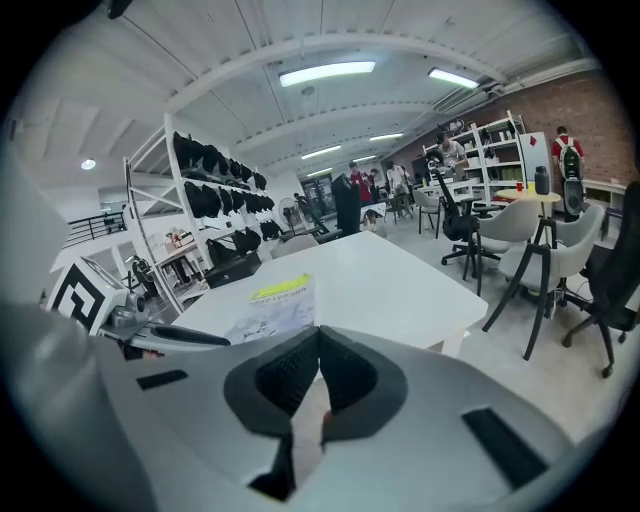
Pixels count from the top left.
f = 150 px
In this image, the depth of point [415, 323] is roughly 6.9in.
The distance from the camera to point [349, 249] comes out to 20.3in.
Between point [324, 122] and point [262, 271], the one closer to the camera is point [262, 271].
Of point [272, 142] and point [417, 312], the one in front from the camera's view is point [417, 312].
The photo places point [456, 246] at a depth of 57.1in.
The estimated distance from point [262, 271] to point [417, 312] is 22.3in.
